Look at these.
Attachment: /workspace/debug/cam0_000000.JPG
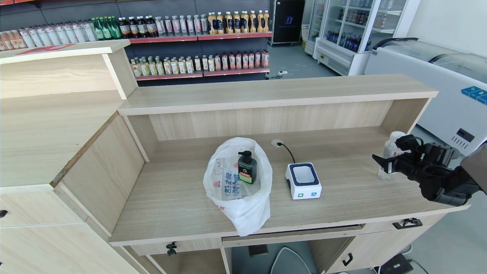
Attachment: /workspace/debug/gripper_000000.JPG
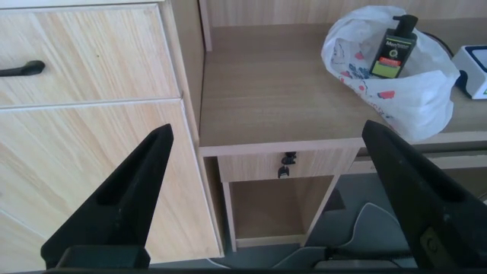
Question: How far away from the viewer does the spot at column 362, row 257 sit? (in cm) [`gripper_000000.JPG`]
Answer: Estimated at 101.0 cm.

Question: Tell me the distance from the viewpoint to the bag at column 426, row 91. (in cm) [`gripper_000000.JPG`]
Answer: 41.0 cm, roughly.

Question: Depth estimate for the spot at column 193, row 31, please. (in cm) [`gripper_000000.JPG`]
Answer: The camera is 45.5 cm from the spot at column 193, row 31.

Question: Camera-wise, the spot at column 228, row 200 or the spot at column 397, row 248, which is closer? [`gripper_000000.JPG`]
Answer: That would be the spot at column 228, row 200.

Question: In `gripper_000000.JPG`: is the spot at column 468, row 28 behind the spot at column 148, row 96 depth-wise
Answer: Yep.

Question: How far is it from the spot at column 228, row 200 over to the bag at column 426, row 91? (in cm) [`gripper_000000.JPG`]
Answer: It's about 49.9 cm.

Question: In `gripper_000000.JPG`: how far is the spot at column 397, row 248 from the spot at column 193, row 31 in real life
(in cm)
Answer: My estimate is 112.3 cm.

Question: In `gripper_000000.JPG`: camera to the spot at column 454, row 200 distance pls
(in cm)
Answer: It's about 8.0 cm away.

